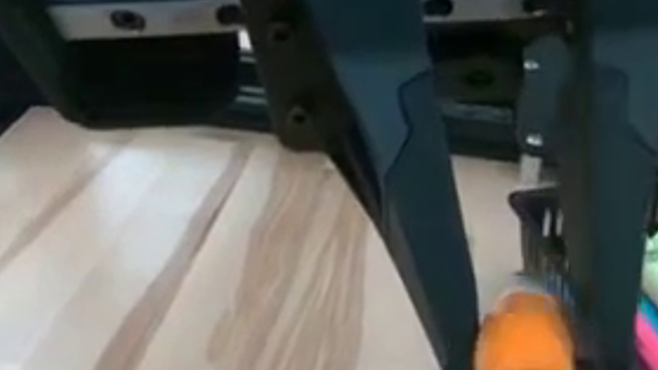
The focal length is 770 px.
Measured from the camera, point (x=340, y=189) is 431 mm away.
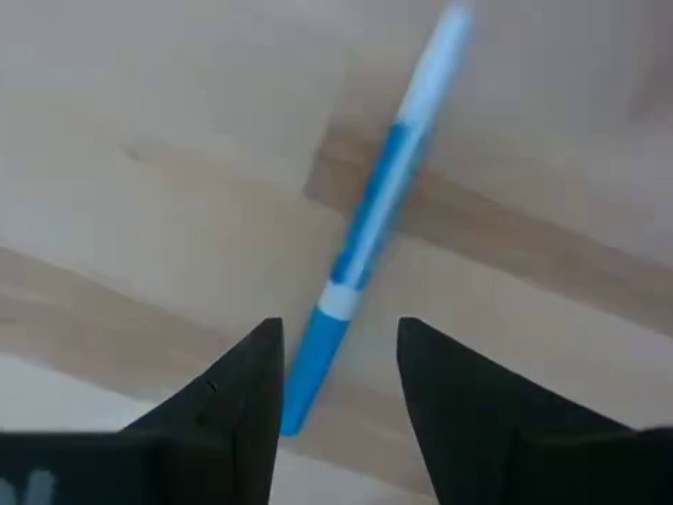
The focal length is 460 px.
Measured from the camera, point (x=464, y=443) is 74 mm away.
